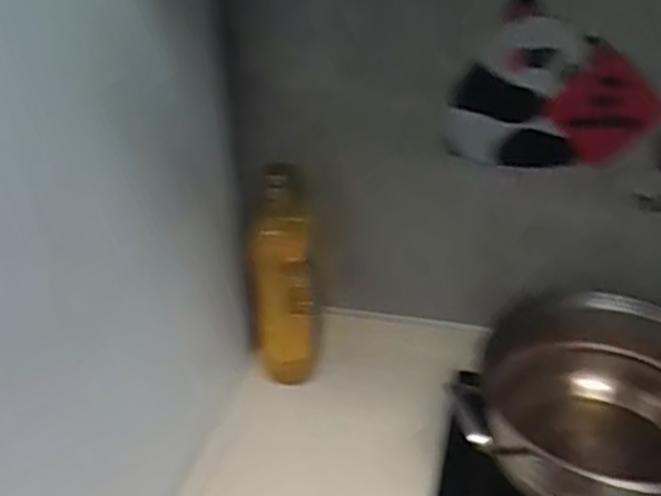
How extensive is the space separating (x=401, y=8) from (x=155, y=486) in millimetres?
673

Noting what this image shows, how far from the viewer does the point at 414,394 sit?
0.933 meters

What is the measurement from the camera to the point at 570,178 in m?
0.868

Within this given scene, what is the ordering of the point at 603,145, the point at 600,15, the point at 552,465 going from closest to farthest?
the point at 552,465 < the point at 600,15 < the point at 603,145

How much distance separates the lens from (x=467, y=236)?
943 millimetres

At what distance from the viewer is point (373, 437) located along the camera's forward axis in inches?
35.25

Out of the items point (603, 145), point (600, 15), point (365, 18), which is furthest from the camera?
point (365, 18)

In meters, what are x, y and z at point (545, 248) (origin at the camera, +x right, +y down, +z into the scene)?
(0.284, 0.001, 0.928)

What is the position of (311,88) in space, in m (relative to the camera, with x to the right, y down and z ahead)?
(-0.027, -0.219, 0.966)

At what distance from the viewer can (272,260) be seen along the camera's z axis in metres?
0.884

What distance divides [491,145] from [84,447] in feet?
1.877

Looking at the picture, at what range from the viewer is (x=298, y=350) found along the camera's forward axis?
94.4cm

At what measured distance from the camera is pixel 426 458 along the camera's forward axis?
0.870m

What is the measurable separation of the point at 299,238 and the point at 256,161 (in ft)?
0.680

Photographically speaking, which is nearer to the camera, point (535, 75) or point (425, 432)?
point (535, 75)

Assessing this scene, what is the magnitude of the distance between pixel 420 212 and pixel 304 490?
1.251 feet

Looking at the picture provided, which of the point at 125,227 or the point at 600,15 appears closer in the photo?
the point at 600,15

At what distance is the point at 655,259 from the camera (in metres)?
0.885

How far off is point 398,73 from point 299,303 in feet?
1.181

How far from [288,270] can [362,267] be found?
0.410ft

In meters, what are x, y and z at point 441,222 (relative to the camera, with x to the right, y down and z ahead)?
(0.148, -0.033, 0.939)

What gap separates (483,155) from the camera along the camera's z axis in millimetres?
876

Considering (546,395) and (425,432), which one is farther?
(425,432)
